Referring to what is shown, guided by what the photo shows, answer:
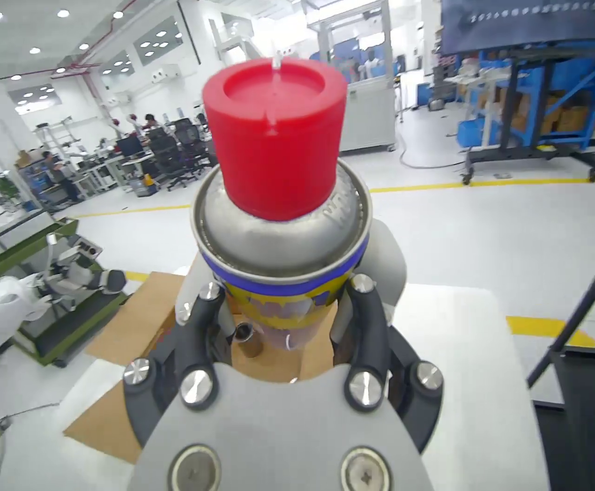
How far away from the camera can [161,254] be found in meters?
2.15

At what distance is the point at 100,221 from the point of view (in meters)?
3.33

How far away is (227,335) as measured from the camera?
9.2 cm

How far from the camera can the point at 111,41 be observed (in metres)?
5.00

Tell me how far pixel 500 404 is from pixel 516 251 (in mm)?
1344

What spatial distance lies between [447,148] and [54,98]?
7.88 meters

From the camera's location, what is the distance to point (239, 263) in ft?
0.24

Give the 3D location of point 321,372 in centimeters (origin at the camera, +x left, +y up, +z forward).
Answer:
(-4.1, -18.4, 28.3)

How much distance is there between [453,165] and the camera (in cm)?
221.1

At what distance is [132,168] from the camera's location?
3.85 metres

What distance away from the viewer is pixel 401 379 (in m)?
0.07

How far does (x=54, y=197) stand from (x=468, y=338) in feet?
20.27

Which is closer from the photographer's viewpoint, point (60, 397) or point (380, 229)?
point (380, 229)

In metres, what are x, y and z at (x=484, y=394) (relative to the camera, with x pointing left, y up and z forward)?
(-0.335, -0.279, 0.338)

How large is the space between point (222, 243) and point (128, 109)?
7.46 metres

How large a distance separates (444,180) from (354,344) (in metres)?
2.49

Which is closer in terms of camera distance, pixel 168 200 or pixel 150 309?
pixel 150 309

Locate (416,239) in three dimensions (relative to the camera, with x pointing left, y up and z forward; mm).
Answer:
(-888, -45, 1529)

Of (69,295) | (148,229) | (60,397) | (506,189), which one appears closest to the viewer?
(69,295)

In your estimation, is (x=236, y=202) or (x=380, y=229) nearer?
(x=236, y=202)

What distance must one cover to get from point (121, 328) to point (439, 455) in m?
0.62

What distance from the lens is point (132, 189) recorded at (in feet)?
13.83

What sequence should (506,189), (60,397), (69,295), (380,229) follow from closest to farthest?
(380,229) < (69,295) < (60,397) < (506,189)
